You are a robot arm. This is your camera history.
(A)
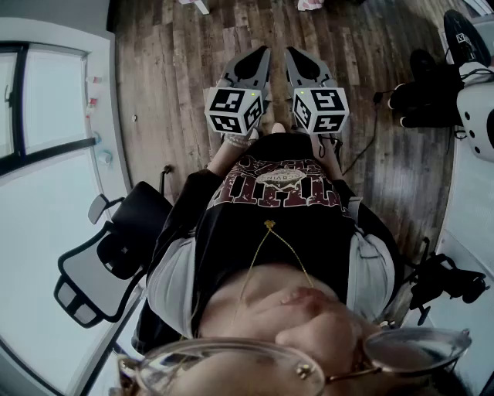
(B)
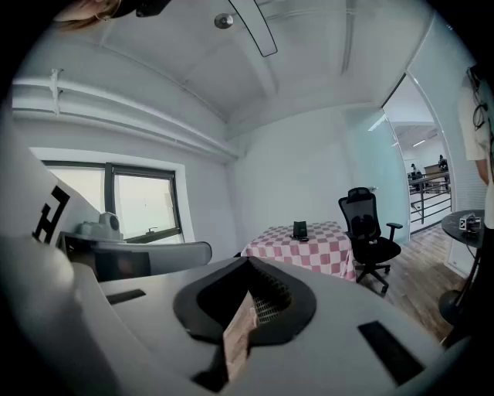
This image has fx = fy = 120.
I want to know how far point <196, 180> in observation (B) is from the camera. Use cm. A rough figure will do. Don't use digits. one hundred sixty-six centimetres
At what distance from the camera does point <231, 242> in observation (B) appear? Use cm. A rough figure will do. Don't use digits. two hundred thirteen centimetres
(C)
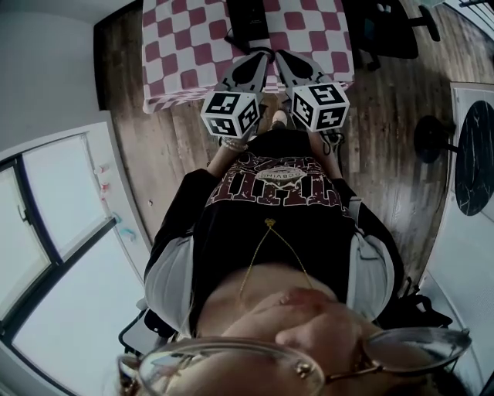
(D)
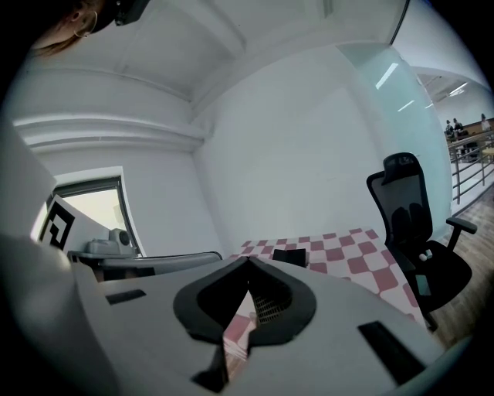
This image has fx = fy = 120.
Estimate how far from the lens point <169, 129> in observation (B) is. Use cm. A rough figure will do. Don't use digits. one hundred three centimetres
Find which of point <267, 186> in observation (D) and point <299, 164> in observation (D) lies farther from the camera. point <267, 186> in observation (D)
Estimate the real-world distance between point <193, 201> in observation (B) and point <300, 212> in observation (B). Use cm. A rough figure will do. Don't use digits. one hundred sixty-four centimetres
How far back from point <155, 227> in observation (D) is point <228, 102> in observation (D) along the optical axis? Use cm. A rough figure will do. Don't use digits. twenty-five centimetres
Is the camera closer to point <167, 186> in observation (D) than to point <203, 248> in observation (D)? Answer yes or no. yes
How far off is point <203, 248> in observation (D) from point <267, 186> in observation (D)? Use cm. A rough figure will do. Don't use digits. one hundred twenty centimetres
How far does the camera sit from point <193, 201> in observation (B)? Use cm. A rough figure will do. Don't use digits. one hundred fifty-six centimetres
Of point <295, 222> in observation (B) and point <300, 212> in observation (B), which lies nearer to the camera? point <295, 222> in observation (B)
